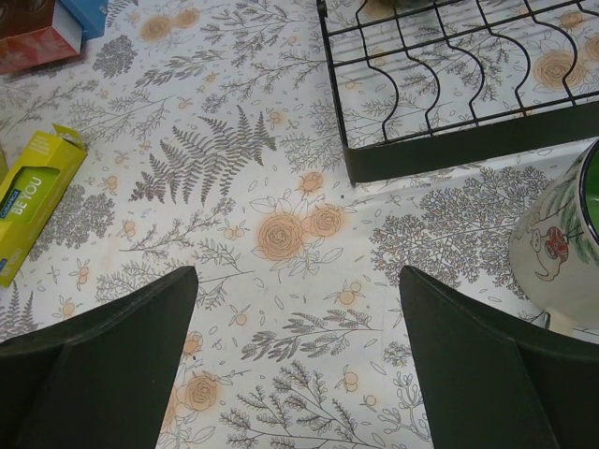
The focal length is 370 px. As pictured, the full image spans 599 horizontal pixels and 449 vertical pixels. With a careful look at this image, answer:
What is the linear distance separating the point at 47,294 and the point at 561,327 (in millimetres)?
431

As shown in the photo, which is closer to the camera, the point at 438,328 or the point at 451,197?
the point at 438,328

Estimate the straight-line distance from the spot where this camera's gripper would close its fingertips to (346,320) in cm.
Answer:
15.1

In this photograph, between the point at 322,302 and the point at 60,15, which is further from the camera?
the point at 60,15

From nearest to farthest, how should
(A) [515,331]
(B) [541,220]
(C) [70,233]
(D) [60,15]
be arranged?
(A) [515,331] → (B) [541,220] → (C) [70,233] → (D) [60,15]

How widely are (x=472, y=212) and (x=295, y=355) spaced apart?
0.589 ft

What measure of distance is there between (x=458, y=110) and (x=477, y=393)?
0.958ft

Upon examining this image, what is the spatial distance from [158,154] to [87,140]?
0.317 ft

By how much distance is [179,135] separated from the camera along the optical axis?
0.377m

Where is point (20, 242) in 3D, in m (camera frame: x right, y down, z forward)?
(-0.277, 0.014, 0.359)

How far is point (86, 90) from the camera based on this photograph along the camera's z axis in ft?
1.405

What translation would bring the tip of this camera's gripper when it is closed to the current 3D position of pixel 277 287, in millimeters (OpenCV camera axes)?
(-17, 30, 156)

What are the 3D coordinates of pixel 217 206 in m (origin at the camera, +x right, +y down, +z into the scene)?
(-0.076, -0.021, 0.342)

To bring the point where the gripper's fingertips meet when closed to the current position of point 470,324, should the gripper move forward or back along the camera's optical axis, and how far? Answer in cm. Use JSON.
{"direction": "back", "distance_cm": 6.1}

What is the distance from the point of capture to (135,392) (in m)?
0.096

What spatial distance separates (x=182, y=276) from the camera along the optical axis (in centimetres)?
13.2

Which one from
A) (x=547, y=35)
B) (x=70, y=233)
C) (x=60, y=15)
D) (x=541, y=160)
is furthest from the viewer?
(x=60, y=15)

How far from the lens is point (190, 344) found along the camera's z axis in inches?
12.06

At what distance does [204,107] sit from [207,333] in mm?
228

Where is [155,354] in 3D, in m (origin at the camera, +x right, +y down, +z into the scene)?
(-0.043, 0.037, 0.109)

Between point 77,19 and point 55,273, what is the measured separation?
0.991 ft

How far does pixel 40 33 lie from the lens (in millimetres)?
401

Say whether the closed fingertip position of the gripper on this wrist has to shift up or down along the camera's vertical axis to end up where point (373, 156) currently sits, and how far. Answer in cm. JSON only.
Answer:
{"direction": "up", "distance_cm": 6.8}

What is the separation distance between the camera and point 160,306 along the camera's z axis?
112mm

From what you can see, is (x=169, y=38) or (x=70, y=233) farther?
(x=169, y=38)

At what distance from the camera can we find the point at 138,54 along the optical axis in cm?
42.8

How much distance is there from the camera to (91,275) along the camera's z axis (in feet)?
1.141
